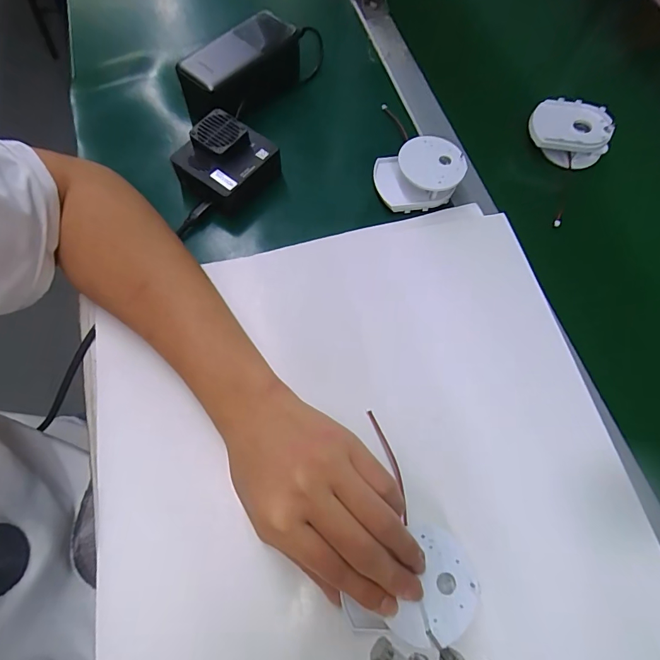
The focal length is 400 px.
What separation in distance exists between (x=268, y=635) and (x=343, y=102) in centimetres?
49.7

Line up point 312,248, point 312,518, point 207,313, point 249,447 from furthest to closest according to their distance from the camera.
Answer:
point 312,248, point 207,313, point 249,447, point 312,518

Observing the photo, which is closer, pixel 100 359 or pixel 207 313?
pixel 207 313

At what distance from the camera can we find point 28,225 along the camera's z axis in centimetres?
26.8

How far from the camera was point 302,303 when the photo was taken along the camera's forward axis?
0.420 m

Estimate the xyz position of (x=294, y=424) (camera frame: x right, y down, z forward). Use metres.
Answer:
(-0.022, 0.061, 0.259)

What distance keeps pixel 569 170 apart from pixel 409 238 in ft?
0.675

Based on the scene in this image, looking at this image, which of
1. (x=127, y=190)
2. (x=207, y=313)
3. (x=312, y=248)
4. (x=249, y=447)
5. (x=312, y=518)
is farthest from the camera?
(x=312, y=248)

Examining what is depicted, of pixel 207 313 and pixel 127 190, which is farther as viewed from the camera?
pixel 127 190

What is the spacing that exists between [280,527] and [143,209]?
0.259 metres

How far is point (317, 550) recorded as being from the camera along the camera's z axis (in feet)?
0.729

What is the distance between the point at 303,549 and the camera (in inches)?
8.75

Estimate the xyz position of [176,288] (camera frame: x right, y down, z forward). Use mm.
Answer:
(-112, -30, 296)

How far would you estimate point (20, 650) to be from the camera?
10.13 inches

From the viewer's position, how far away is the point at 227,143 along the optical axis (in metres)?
0.361

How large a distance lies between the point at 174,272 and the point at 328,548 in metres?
0.216

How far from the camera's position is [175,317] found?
28.8 centimetres

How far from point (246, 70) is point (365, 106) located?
13.4 cm

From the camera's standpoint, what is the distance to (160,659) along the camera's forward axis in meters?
0.254

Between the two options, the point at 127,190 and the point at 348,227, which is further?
the point at 348,227

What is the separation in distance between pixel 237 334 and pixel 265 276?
0.347 feet

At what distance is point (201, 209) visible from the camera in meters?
0.374

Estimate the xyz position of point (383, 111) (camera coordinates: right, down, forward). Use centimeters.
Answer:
(5.9, -24.2, 44.7)
